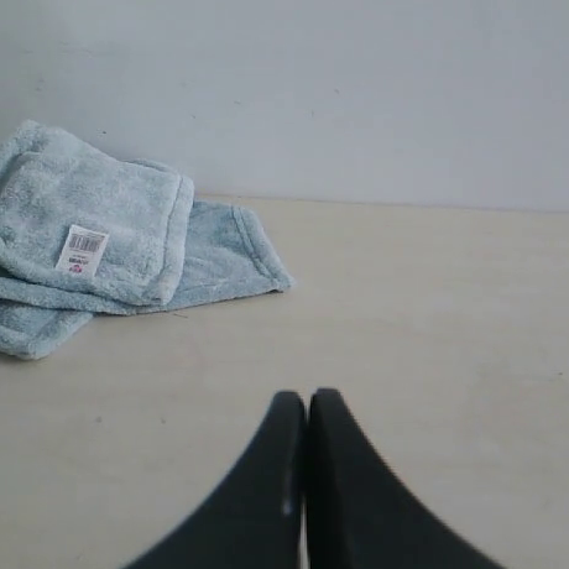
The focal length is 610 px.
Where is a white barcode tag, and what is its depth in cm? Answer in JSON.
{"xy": [84, 246], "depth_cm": 48.1}
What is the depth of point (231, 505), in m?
0.077
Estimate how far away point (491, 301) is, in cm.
52.3
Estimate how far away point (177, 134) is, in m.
0.657
